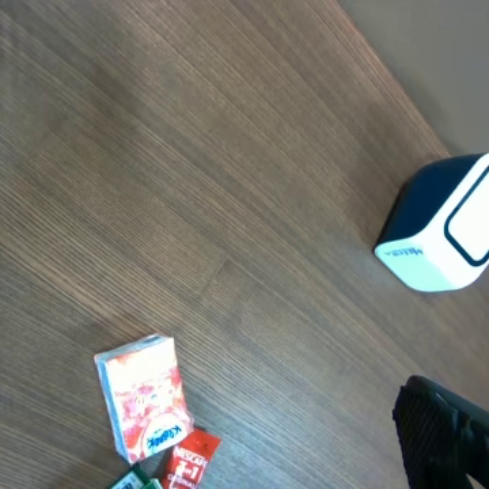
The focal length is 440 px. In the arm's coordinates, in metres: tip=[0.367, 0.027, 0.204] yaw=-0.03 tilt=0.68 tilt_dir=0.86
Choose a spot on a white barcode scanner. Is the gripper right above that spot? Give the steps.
White barcode scanner: pixel (465, 201)
Going straight down, the gripper lands at: (28, 313)
Offset right in the picture ≈ 0.358 m
Offset up in the picture ≈ 0.092 m
Picture right, in the arm's axes = (cos(yaw), sin(yaw)) = (cos(-0.03), sin(-0.03)) = (1.000, -0.030)
Picture up, in the arm's axes = (-sin(yaw), cos(yaw)) = (0.030, 1.000)
Move = offset right · picture right + offset up · picture up = 0.358 · (1.000, -0.030) + 0.092 · (0.030, 1.000) = (0.361, 0.081) m
Goal = tip + move = (0.367, 0.027) + (0.361, 0.081) = (0.728, 0.108) m
Length of the move = √(0.361² + 0.081²) = 0.370 m
Lined up (within 0.02 m)? 0.370 ≥ 0.02, so no
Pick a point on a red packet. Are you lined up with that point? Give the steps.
Red packet: pixel (193, 454)
Going straight down, the gripper lands at: (28, 313)
Offset right in the picture ≈ 0.122 m
Offset up in the picture ≈ -0.111 m
Picture right, in the arm's axes = (cos(yaw), sin(yaw)) = (cos(-0.03), sin(-0.03)) = (1.000, -0.030)
Picture up, in the arm's axes = (-sin(yaw), cos(yaw)) = (0.030, 1.000)
Move = offset right · picture right + offset up · picture up = 0.122 · (1.000, -0.030) + (-0.111) · (0.030, 1.000) = (0.119, -0.115) m
Goal = tip + move = (0.367, 0.027) + (0.119, -0.115) = (0.486, -0.088) m
Length of the move = √(0.119² + (-0.115)²) = 0.165 m
Lined up (within 0.02 m)? 0.165 ≥ 0.02, so no
